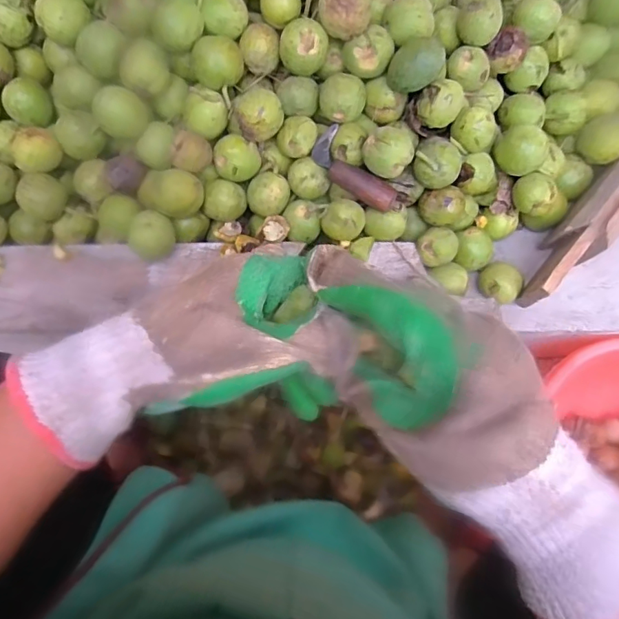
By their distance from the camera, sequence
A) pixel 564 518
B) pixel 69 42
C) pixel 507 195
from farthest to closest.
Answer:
pixel 507 195
pixel 69 42
pixel 564 518

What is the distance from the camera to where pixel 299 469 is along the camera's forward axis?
638 mm

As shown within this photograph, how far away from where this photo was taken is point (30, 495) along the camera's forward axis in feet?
0.764

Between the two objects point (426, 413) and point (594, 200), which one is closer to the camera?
point (426, 413)

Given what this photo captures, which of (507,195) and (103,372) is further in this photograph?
(507,195)

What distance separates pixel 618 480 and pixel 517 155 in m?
0.466

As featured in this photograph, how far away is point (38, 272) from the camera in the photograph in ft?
1.597

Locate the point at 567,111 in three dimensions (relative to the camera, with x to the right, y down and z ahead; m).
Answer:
(0.271, -0.208, 0.508)

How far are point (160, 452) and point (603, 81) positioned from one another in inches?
26.74

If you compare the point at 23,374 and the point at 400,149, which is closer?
the point at 23,374

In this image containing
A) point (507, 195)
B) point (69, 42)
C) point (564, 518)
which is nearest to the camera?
point (564, 518)

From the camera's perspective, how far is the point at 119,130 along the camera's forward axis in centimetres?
45.3

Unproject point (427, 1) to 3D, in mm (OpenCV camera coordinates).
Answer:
(112, -293, 457)

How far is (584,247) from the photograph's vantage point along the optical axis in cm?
47.8

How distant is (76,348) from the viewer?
9.09 inches

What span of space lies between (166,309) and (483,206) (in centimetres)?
41.0

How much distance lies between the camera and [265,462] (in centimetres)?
63.1

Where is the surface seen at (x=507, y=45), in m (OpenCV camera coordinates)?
(0.194, -0.259, 0.474)

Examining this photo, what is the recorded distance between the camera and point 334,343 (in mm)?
250

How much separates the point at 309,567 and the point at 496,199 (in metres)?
0.392

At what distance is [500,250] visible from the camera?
1.836ft

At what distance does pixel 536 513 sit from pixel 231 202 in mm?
374

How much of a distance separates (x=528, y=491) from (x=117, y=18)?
19.49 inches
